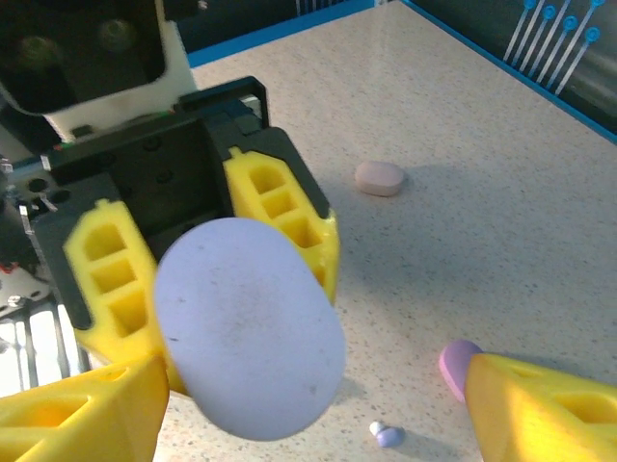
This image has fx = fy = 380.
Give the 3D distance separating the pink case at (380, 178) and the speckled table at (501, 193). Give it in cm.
Around 15.7 centimetres.

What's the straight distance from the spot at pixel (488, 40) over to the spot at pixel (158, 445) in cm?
Around 76.6 centimetres.

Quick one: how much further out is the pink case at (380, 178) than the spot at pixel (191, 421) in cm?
Around 12.1 centimetres.

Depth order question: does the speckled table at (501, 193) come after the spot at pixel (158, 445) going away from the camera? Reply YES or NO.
YES.

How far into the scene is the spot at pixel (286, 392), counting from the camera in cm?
Around 8.7 centimetres.

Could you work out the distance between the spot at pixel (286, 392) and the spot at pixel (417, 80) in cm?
Around 62.9 centimetres.

